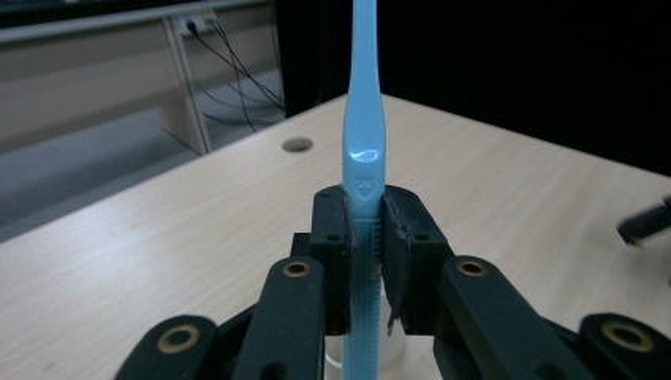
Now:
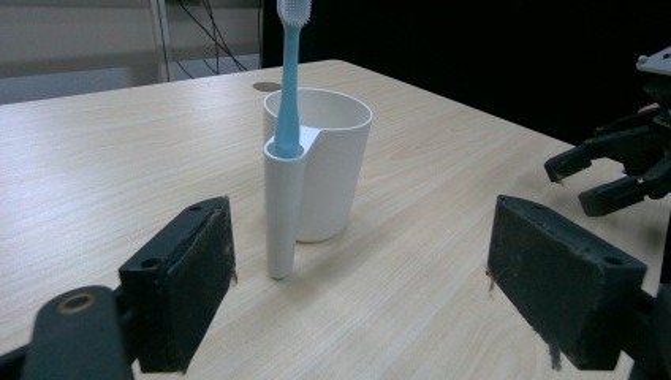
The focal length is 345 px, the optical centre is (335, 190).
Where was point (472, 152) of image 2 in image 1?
[525, 202]
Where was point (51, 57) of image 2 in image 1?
[88, 112]
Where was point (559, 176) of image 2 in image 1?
[635, 239]
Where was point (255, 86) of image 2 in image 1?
[284, 146]
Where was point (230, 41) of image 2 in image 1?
[248, 63]
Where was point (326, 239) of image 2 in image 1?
[389, 363]
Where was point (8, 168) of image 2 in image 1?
[73, 307]
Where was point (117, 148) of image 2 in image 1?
[166, 261]
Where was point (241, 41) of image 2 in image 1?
[259, 60]
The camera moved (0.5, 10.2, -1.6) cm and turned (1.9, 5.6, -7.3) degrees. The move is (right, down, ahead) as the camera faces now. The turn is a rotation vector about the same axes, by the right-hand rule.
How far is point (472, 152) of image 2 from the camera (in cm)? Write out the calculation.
Match in image 1: (525, 202)
Lens distortion: small
Corrected for the turn = (525, 202) rotated by (-1.9, -5.6, 7.3) degrees = (480, 234)
Shift in y = 234 - 152 = 82 px
Pixels from centre = 234 - 190 = 44 px
Depth = (focal length * move down - pixels from centre * move ahead) / shift = (345 * 10.2 - 44 * (-1.6)) / 82 = (3519 - (-70.4)) / 82 = 3589.4 / 82 = 43.8 cm
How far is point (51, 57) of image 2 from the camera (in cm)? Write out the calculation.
Match in image 1: (88, 112)
Lens distortion: small
Corrected for the turn = (88, 112) rotated by (-1.9, -5.6, 7.3) degrees = (48, 83)
Shift in y = 83 - 57 = 26 px
Pixels from centre = 83 - 190 = -107 px
Depth = (focal length * move down - pixels from centre * move ahead) / shift = (345 * 10.2 - (-107) * (-1.6)) / 26 = (3519 - 171.2) / 26 = 3347.8 / 26 = 128.8 cm
